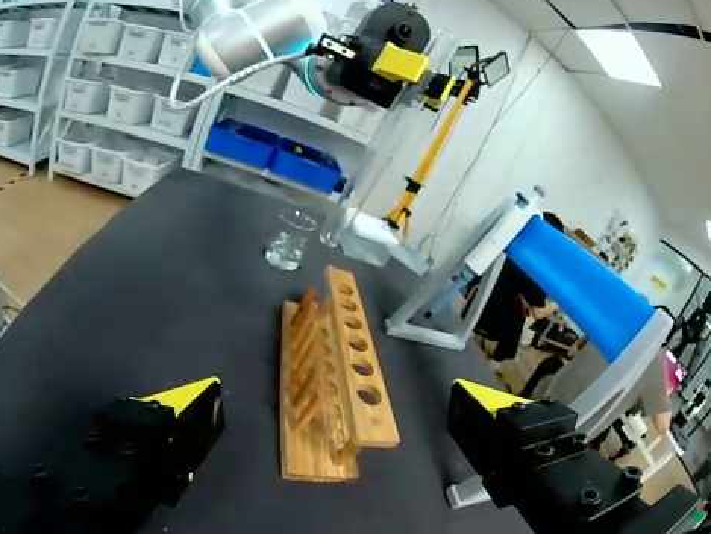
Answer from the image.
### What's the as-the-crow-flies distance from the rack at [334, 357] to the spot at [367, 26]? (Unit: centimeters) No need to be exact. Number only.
32

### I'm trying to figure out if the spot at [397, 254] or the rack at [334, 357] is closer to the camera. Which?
rack at [334, 357]

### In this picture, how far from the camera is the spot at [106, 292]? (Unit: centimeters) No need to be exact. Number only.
29

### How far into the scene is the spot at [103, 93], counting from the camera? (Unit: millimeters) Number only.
1410

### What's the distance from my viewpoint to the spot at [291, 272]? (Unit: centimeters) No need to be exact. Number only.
52

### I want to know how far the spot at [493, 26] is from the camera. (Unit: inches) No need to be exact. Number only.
77

